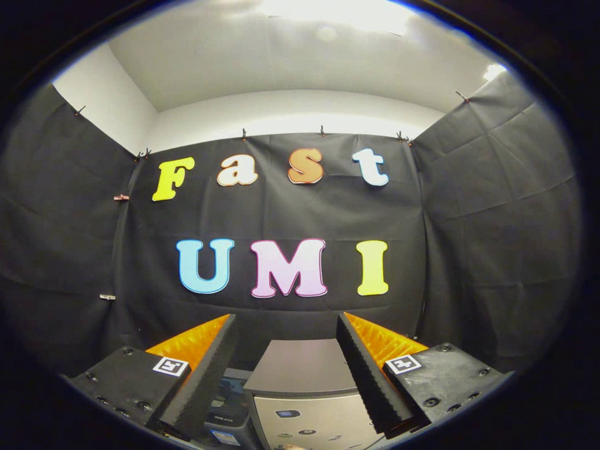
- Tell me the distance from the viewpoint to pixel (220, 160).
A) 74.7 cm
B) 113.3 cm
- B)
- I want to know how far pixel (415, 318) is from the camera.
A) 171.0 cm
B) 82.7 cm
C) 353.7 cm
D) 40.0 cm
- B)
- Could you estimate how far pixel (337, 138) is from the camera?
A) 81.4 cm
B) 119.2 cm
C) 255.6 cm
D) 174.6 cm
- B)
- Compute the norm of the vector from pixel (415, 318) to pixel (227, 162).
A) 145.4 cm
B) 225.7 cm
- A)
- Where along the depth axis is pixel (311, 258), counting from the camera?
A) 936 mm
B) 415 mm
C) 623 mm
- A)
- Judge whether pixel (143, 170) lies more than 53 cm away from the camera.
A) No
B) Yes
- B)
